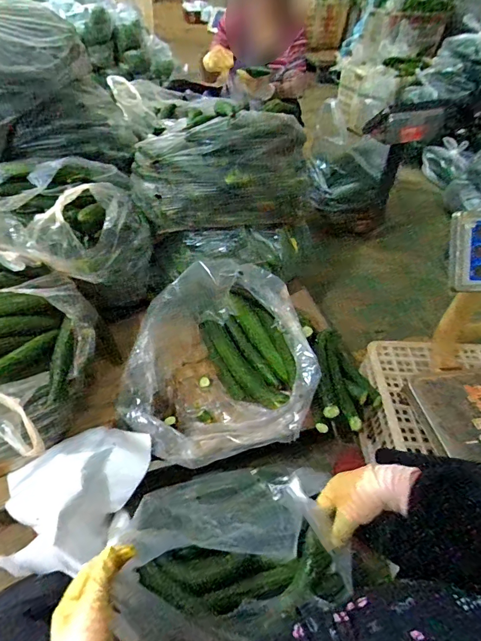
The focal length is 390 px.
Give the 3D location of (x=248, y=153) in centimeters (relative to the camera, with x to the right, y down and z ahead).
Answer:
(1.9, -40.7, 94.8)

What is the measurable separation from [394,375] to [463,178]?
56.41 inches

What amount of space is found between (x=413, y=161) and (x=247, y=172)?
73.48 inches

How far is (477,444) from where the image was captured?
0.747 metres

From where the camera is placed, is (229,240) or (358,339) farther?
(358,339)

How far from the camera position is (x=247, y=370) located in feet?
3.032

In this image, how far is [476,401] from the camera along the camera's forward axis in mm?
823

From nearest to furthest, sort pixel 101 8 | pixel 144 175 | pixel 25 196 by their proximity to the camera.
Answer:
pixel 25 196
pixel 144 175
pixel 101 8

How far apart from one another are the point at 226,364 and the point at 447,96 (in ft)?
6.492

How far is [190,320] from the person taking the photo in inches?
40.20

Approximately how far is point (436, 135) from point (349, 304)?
120.8cm

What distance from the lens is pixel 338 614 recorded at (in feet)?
0.897

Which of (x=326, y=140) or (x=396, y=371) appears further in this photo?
(x=326, y=140)

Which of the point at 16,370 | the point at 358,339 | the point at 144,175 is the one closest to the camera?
the point at 16,370

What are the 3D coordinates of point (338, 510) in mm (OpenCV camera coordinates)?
(124, 241, 493)

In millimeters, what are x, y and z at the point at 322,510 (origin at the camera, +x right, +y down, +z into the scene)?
(108, 249, 509)

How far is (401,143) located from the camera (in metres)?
1.325

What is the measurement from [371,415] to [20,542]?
0.854 metres

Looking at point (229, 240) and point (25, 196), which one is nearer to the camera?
point (25, 196)

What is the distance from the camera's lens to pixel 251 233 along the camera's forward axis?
1.047m

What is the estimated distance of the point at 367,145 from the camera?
1.429m

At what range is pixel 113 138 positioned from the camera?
1123mm

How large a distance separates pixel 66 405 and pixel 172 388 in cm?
23.9
